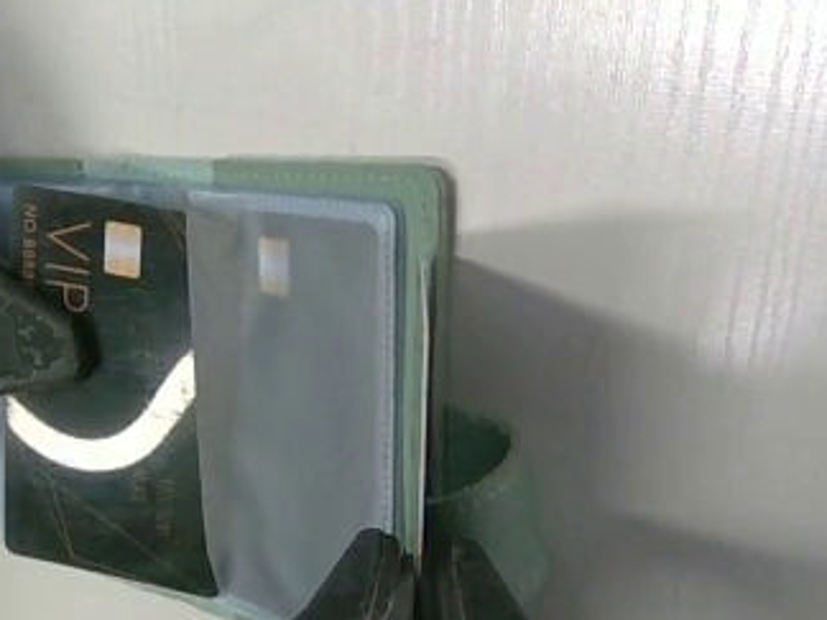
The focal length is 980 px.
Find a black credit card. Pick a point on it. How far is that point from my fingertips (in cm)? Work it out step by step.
Where the fingertips would meet: at (423, 563), depth ~ 14.9 cm
Black credit card: at (103, 491), depth ~ 22.5 cm
Ahead = object depth - fingertip depth = 22.5 - 14.9 = 7.6 cm
Right of the fingertips ~ -7.5 cm
Down from the fingertips ~ -0.7 cm
Straight-line distance = sqrt(ahead**2 + right**2 + down**2) = sqrt(7.6**2 + (-7.5)**2 + (-0.7)**2) = 10.7 cm
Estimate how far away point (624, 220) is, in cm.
15.5
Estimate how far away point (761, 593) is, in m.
0.158
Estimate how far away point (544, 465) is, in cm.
17.5
